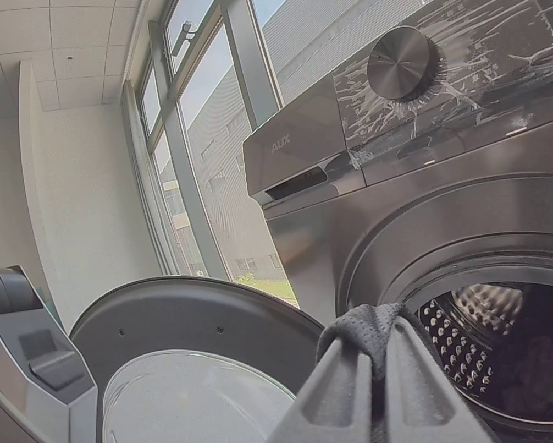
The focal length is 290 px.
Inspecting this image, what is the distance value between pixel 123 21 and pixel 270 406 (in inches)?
130.98

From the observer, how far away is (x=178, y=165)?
253.4 cm

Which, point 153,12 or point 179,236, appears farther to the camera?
point 179,236

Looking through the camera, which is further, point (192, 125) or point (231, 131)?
point (192, 125)

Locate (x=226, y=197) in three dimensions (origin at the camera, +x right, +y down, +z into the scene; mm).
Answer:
(-358, -160, 2091)

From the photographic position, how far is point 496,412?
29.7 cm

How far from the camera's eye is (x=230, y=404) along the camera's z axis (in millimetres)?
318

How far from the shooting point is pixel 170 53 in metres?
2.430

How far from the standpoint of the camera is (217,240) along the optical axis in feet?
8.095

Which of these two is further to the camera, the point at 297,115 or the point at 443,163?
the point at 297,115

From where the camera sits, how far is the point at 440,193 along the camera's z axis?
0.198m

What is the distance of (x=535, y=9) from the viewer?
91 millimetres

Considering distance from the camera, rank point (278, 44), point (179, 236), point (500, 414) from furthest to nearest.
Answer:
1. point (179, 236)
2. point (278, 44)
3. point (500, 414)

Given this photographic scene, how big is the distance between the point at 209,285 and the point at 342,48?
1.001m

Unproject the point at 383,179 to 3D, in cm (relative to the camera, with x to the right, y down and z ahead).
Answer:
(9.2, -3.6, 23.5)

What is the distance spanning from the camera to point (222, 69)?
173.5cm

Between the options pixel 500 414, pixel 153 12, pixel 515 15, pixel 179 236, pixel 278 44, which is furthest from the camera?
pixel 179 236

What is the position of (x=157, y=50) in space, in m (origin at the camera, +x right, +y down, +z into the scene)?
(-1.273, -1.575, 2.536)

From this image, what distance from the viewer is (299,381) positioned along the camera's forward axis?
339mm

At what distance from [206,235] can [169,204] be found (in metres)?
1.112

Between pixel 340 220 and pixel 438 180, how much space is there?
0.123 metres

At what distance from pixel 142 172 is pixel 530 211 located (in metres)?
3.797

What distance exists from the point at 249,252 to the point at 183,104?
1481 mm
